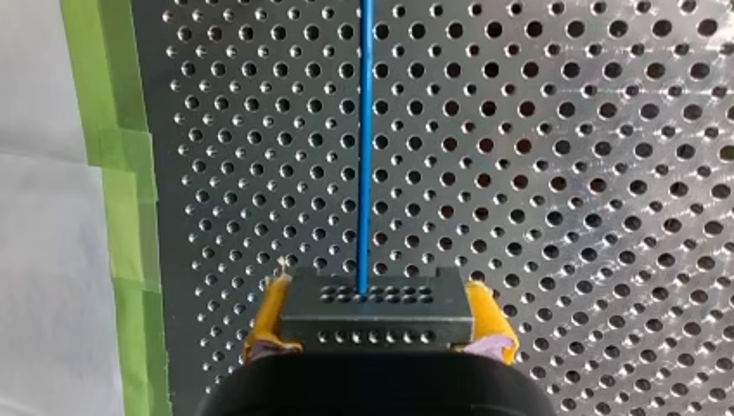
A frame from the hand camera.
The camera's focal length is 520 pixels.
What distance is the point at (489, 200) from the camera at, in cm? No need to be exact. 30 centimeters
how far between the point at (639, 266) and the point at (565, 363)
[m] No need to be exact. 0.07 meters
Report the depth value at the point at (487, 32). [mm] 276 millimeters
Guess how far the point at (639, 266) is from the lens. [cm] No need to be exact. 29 centimeters
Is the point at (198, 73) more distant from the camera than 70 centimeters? no
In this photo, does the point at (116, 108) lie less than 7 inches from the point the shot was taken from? no
